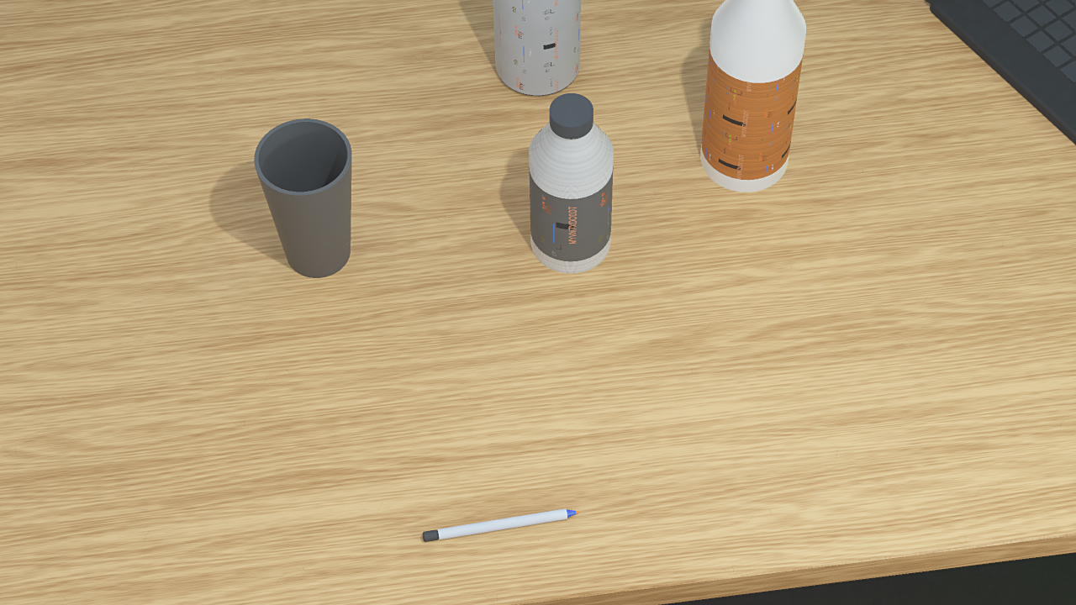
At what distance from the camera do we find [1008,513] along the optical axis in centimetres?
144.4

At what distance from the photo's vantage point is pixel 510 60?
1625 mm

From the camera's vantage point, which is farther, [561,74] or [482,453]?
[561,74]

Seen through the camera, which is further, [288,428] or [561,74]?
[561,74]

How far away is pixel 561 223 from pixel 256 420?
0.834ft

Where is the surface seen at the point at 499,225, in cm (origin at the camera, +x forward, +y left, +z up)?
(158.5, 2.8, 5.7)

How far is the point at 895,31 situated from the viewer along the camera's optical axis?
168.9cm

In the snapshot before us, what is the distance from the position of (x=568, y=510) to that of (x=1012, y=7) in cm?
56.8

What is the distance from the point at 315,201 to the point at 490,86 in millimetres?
245

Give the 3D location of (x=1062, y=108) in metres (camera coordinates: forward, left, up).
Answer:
(1.627, -0.399, 0.148)

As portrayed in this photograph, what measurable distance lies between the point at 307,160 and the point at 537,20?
20.3 cm

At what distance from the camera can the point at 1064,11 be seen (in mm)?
1682

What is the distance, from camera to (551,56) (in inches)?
63.55

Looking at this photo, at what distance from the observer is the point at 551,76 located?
1.63 metres

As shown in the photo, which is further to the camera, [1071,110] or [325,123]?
[1071,110]

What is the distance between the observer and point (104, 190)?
63.26 inches

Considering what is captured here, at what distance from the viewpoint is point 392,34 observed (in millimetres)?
1692

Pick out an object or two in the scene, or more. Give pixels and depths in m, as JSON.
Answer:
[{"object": "cup", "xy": [309, 213], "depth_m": 1.482}, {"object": "pen", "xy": [498, 524], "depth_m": 1.435}]
